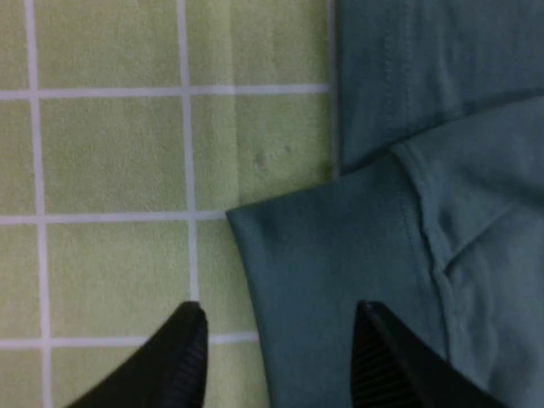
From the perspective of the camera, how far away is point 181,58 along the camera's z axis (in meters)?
0.164

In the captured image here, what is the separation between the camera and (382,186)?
0.539ft

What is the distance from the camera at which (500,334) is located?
16.7 cm

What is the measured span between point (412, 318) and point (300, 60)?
91 millimetres

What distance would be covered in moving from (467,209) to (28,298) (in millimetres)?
144

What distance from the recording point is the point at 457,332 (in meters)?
0.166

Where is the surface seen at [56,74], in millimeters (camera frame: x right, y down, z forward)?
(-68, -41, 163)

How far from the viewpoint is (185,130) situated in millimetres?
164

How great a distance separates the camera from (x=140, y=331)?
163 millimetres

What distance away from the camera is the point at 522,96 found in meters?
0.169

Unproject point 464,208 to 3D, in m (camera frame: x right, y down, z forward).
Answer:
(0.063, 0.002, 0.167)

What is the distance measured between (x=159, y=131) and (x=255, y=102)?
32 millimetres

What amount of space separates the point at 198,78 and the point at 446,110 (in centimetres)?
8.1

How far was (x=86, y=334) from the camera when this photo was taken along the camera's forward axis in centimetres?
16.3

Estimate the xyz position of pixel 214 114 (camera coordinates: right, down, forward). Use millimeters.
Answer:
(-18, -29, 164)

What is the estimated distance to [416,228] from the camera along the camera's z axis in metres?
0.166

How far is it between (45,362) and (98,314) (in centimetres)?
2.3

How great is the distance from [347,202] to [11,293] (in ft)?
0.362
